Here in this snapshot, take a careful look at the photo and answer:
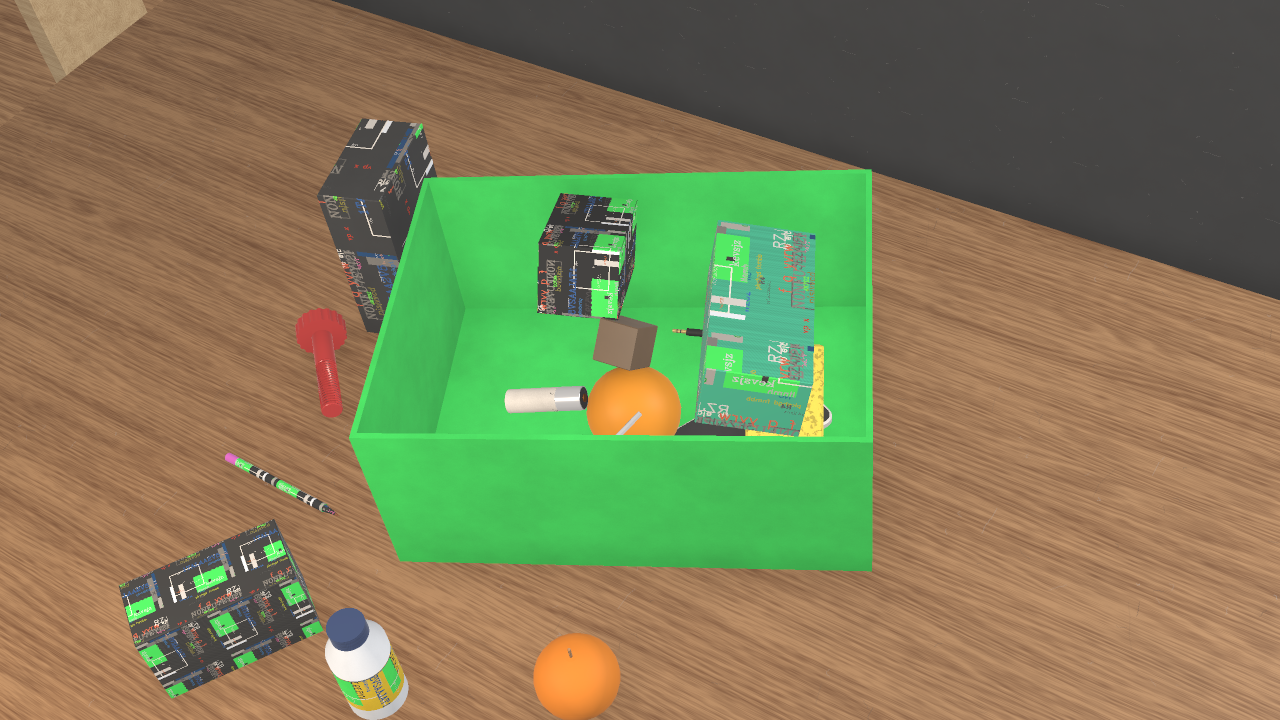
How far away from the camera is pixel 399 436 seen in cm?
114.4

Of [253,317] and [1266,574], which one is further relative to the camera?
[253,317]

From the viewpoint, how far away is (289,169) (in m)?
1.644

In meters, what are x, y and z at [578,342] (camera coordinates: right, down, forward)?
(-0.059, -0.017, 1.417)

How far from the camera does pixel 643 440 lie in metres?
1.114

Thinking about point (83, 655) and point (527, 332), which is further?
point (527, 332)

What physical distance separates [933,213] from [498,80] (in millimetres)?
537

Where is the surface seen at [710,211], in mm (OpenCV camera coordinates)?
(63, -133, 1334)

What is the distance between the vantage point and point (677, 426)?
50.54 inches

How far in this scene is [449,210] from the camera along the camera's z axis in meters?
1.365

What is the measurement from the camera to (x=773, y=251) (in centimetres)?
127.3

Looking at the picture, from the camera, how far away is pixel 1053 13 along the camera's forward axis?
1282 millimetres

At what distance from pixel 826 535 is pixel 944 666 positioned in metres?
0.135

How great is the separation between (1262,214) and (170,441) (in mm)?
1013

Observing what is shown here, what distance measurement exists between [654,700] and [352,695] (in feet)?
0.767

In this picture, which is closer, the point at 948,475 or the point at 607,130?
the point at 948,475

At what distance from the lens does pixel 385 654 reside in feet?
3.721
